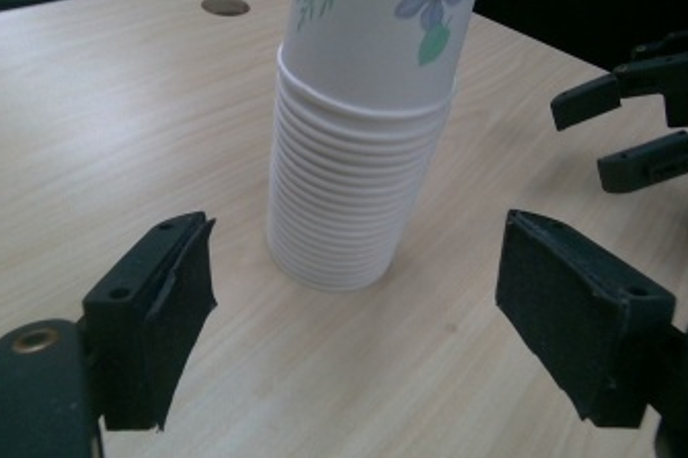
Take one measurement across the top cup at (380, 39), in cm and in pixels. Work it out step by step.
Physical size ≈ 6.3 cm
Opposite edges: (284, 39), (463, 39)
Apparent size = 463 − 284 = 179 px
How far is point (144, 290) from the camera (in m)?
0.070
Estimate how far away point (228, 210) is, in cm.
26.1
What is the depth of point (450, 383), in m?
0.206
